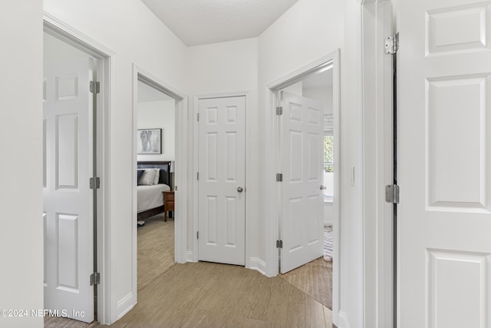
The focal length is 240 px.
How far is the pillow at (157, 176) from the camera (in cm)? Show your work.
Endpoints: (156, 168), (156, 184)
Actual size: about 37.4 cm
Apparent size = 184 - 168 = 16 px
Depth = focal length * actual size / apparent size = 240 * 37.4 / 16 = 561.0 cm
